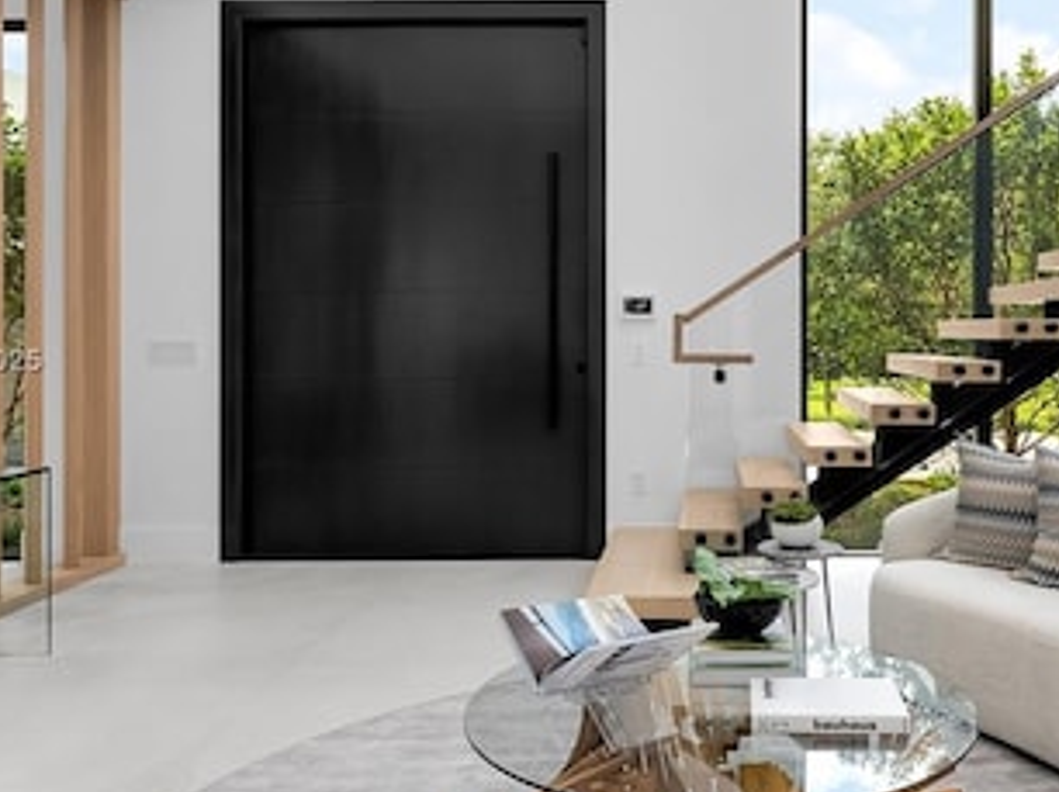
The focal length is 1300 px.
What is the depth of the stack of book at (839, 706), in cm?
264.8
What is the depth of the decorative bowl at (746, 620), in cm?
306.8
